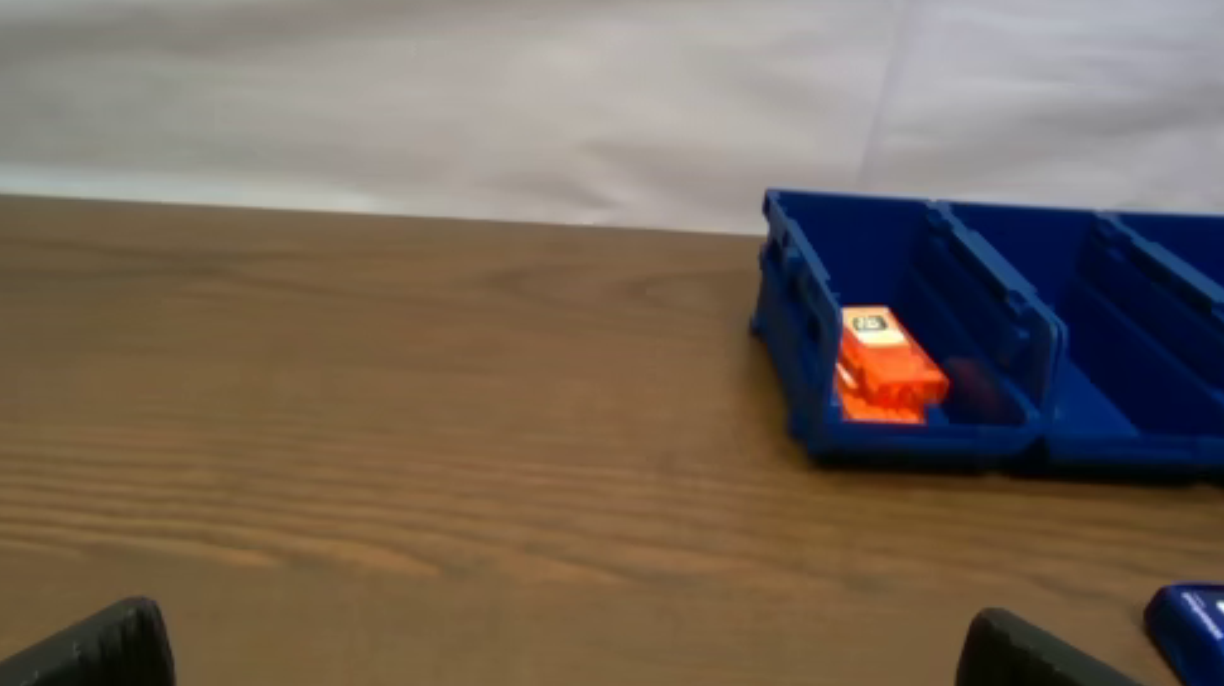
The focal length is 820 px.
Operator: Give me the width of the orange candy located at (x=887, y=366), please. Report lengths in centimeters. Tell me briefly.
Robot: Looks like 4.6 cm.
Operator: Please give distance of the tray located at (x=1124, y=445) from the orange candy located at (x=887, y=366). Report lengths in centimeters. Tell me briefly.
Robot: Close to 10.9 cm.
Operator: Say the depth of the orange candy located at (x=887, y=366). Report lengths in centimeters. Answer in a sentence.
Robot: Its depth is about 38.6 cm.
